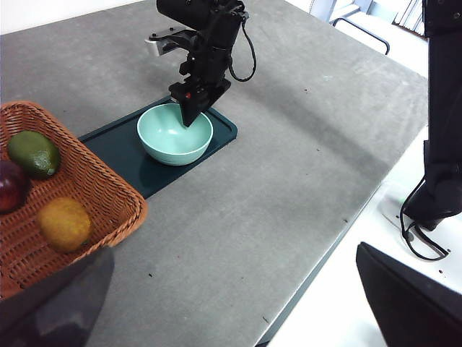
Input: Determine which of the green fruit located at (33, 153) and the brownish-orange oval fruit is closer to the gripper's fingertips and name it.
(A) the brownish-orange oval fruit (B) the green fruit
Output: (A) the brownish-orange oval fruit
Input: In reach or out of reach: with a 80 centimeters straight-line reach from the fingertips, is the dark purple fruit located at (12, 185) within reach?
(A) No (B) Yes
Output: (B) Yes
